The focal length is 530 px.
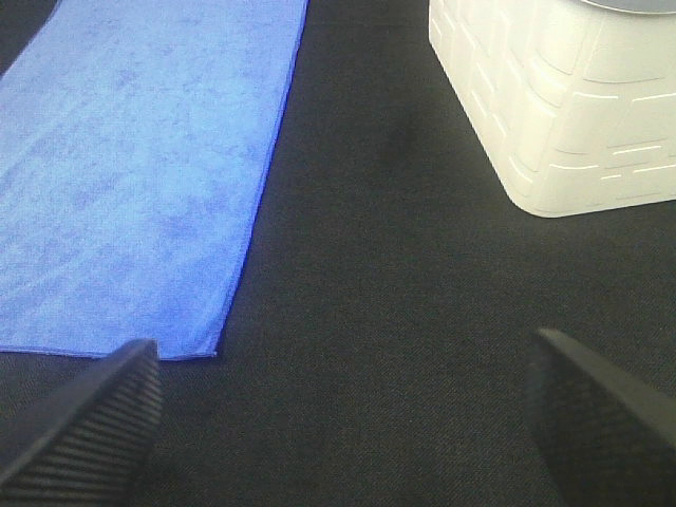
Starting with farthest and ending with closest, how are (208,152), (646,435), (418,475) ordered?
(208,152), (418,475), (646,435)

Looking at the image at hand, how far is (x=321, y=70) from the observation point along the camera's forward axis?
584 mm

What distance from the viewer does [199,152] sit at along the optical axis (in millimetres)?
508

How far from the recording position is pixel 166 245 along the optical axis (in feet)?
1.438

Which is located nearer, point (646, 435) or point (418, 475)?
point (646, 435)

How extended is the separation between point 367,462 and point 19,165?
1.359 ft

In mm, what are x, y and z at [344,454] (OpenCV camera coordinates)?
(4, 137, 332)

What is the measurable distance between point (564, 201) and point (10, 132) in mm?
518

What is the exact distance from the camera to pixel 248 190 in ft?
1.560

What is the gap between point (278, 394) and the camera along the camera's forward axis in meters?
0.357

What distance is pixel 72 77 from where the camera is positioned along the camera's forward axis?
0.580m

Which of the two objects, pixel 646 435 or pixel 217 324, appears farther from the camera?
pixel 217 324

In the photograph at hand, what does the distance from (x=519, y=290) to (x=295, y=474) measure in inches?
8.12

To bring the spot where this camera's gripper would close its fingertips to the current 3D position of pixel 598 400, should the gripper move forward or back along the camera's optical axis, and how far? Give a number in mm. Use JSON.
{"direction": "back", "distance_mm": 30}

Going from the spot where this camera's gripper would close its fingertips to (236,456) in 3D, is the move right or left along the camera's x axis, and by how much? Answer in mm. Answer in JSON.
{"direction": "left", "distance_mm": 64}

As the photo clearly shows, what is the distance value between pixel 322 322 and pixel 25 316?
0.729 feet

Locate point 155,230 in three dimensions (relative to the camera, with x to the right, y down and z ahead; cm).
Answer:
(-15.4, -0.4, 44.8)

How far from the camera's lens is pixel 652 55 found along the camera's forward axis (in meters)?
0.296

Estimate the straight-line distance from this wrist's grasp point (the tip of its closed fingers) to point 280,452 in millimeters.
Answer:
241

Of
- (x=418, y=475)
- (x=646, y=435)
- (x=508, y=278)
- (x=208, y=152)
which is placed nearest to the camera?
(x=646, y=435)

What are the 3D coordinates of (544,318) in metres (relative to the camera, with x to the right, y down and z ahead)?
(0.148, 0.060, 0.383)

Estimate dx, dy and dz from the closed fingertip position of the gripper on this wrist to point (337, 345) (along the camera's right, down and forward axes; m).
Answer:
(-0.001, 0.048, 0.257)

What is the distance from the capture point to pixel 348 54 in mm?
601

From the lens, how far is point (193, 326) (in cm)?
39.1

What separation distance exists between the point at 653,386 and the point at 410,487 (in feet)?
0.560

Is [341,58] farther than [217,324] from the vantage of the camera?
Yes

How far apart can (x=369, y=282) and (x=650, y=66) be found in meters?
0.229
